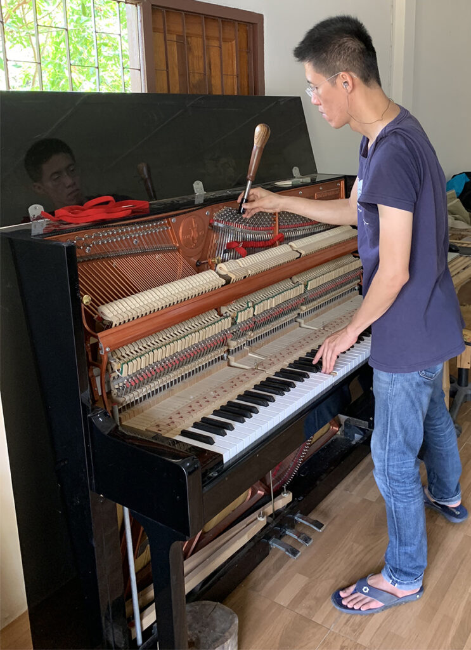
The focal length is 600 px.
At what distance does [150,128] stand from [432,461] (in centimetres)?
171

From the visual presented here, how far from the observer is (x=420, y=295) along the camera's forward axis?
1.86m

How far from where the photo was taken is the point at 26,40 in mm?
2217

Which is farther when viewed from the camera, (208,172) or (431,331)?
(208,172)

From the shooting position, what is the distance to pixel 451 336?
6.38 feet

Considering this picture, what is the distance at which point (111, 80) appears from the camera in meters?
2.54

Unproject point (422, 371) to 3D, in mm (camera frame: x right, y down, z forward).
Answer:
(599, 149, 1936)

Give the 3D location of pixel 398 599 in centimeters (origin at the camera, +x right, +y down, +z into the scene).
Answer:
(58, 97, 214)

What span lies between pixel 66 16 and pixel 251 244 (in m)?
1.14

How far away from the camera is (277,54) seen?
3.19m

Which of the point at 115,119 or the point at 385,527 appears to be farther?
the point at 385,527

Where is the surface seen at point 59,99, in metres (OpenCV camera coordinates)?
(-0.54, -0.69, 1.85)

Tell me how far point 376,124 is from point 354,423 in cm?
163

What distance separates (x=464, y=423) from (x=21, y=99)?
2.88 meters

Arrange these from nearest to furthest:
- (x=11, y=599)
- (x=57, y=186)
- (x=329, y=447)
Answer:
(x=57, y=186), (x=11, y=599), (x=329, y=447)

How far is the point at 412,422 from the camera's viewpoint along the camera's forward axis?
1987 millimetres

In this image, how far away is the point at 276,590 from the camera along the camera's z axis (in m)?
2.27

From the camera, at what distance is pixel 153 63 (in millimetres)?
2537

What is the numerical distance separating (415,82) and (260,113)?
2.93 metres

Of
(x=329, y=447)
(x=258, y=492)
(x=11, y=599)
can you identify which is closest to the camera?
(x=11, y=599)

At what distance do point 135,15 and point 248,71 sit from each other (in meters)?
0.79

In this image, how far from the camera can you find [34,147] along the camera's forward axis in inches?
68.0

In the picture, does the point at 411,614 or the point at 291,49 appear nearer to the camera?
the point at 411,614
